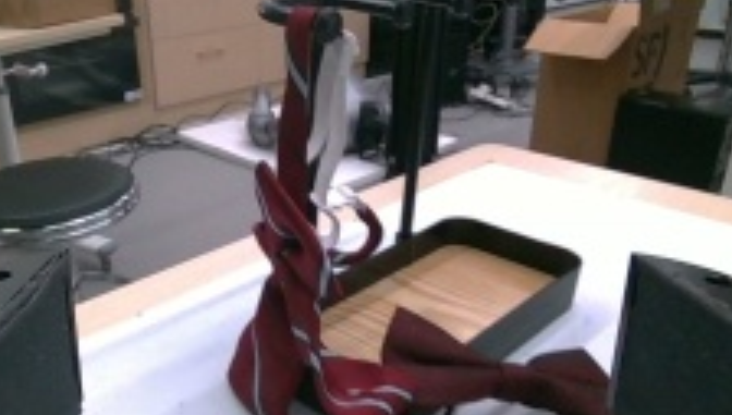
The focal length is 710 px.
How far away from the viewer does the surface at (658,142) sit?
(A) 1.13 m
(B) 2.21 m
B
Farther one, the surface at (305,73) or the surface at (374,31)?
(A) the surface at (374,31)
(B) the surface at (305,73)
A
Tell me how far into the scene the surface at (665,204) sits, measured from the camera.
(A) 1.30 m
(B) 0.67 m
B
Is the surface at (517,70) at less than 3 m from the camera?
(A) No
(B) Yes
A
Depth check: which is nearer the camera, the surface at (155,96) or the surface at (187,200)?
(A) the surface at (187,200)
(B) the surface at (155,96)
A
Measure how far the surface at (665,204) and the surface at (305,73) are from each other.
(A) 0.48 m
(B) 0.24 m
A
